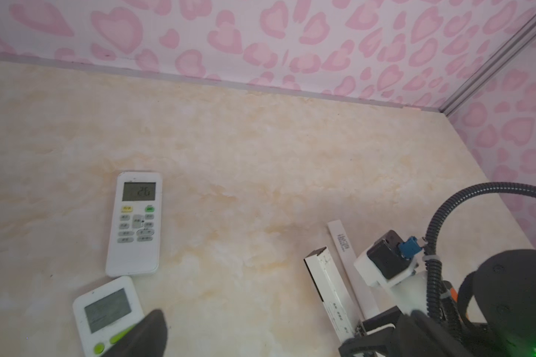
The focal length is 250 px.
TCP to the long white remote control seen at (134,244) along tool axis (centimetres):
18
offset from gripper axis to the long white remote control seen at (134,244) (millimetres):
177 left, then 109 down
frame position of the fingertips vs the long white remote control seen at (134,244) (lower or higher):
lower
